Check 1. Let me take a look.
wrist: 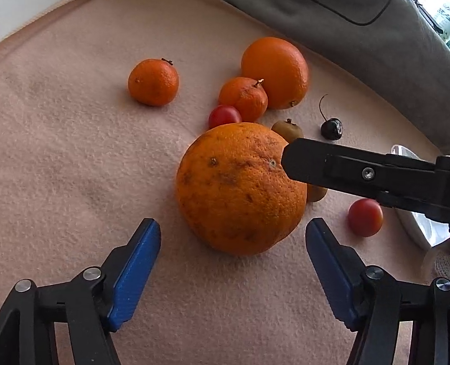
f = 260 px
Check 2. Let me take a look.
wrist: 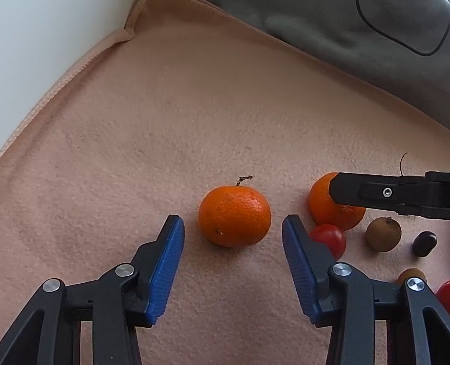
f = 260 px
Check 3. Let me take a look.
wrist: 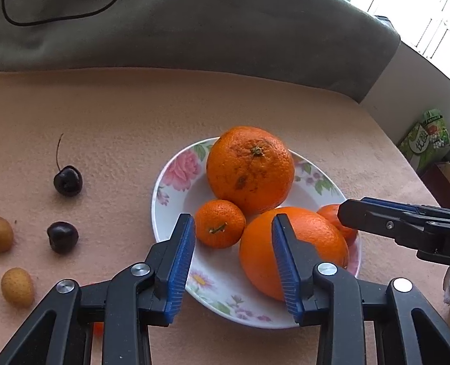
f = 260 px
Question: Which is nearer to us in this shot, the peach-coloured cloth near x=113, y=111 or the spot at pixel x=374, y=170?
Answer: The peach-coloured cloth near x=113, y=111, I think.

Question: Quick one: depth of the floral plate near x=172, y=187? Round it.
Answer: 0.20 meters from the camera.

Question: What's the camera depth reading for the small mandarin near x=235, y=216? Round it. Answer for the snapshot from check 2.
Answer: Close to 0.12 meters.

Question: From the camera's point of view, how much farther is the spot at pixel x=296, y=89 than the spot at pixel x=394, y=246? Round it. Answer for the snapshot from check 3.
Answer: 0.16 meters, approximately.

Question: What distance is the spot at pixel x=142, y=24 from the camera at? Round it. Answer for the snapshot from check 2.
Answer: 0.22 meters.

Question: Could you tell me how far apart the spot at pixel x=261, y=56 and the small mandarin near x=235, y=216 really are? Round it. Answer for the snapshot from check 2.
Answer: About 0.21 meters.

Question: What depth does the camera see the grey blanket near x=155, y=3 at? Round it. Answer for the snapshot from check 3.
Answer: 0.23 meters, roughly.

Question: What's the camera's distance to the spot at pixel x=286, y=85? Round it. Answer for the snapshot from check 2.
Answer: About 0.25 meters from the camera.

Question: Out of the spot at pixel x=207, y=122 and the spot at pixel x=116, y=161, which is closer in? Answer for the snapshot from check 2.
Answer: The spot at pixel x=116, y=161 is closest.

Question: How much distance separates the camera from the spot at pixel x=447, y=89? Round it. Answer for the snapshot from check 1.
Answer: Roughly 0.34 meters.

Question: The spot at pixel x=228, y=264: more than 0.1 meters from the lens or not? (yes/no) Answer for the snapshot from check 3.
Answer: yes

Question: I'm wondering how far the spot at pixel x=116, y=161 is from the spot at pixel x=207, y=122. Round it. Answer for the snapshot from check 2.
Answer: 0.07 meters or so.

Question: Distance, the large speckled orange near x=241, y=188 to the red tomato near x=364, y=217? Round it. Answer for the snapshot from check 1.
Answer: Best guess: 0.13 meters.

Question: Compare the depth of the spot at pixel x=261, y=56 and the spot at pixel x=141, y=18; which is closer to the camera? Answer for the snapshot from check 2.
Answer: I'd say the spot at pixel x=141, y=18.

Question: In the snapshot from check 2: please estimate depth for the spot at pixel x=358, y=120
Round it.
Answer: I'd estimate 0.25 meters.

